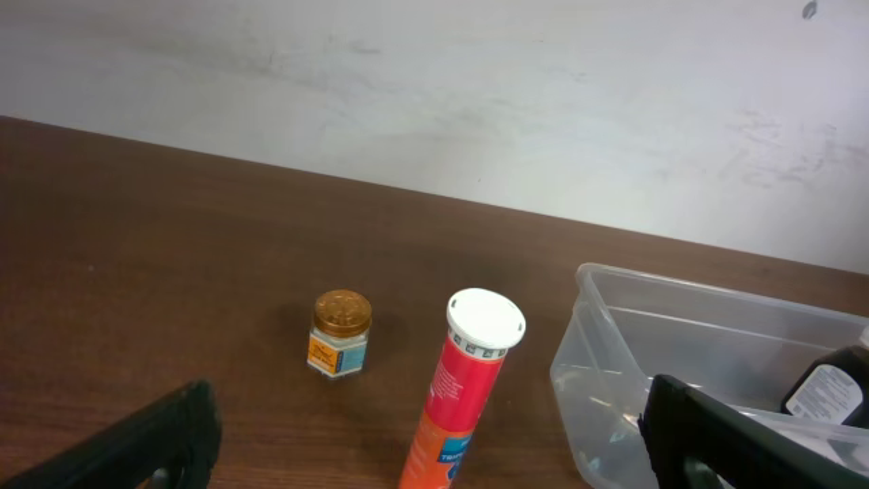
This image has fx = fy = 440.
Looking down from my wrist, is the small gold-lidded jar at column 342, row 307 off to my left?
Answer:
Yes
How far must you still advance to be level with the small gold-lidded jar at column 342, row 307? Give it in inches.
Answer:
7.2in
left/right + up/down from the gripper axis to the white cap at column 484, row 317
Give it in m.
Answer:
Right by 0.021m, then down by 0.035m
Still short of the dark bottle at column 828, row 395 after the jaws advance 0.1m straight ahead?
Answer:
Yes
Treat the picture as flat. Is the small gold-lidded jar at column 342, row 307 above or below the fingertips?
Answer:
Above
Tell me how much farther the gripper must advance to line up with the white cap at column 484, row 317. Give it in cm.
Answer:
8.0cm
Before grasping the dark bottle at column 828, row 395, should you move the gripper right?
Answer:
Yes
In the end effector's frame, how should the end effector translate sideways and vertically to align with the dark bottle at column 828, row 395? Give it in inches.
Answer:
Right by 12.2in, then down by 7.3in
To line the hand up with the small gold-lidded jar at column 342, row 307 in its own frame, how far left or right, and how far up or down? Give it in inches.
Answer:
Left by 2.5in, then down by 3.9in
